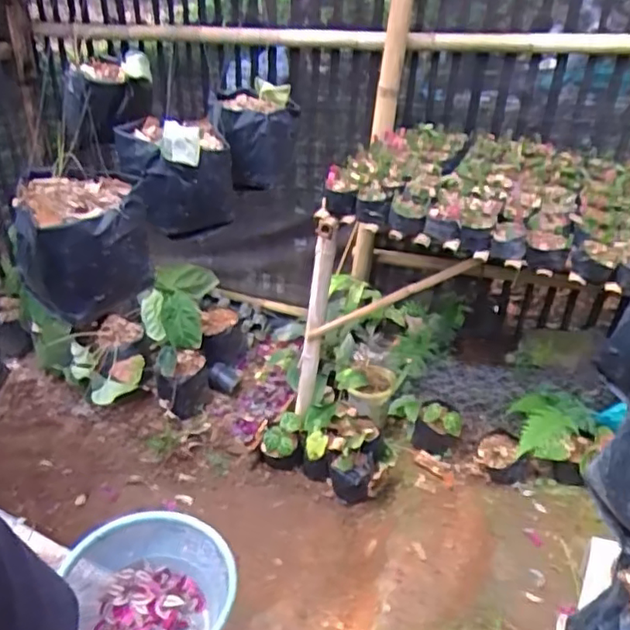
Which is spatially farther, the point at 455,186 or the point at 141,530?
the point at 455,186

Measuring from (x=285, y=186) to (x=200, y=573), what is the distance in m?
1.835

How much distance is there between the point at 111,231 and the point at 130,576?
3.305 feet

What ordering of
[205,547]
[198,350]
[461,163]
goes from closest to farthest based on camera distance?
1. [205,547]
2. [461,163]
3. [198,350]

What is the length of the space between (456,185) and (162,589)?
4.440ft

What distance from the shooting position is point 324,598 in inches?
78.74

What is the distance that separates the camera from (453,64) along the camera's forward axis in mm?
2304

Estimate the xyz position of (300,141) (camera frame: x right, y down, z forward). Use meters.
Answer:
(-0.061, -0.718, 2.574)

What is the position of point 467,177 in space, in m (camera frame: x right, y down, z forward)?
(0.491, -0.441, 2.003)

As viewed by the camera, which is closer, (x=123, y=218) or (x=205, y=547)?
(x=123, y=218)

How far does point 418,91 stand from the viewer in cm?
263.6

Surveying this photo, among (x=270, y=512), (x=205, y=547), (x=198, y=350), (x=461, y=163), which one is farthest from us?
(x=198, y=350)

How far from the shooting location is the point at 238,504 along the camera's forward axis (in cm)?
232.0

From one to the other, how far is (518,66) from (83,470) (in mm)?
2147

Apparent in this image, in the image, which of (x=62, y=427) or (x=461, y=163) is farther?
(x=62, y=427)

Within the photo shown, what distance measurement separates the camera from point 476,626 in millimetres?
1669

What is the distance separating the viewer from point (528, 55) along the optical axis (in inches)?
77.46

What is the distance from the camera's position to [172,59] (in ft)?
7.679

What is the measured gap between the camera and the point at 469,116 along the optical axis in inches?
97.43

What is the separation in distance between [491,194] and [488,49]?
1.676 ft

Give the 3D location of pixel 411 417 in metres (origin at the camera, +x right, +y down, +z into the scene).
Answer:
(0.370, 0.394, 2.391)

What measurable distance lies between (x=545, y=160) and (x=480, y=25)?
0.694 meters

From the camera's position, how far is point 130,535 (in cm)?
140.8
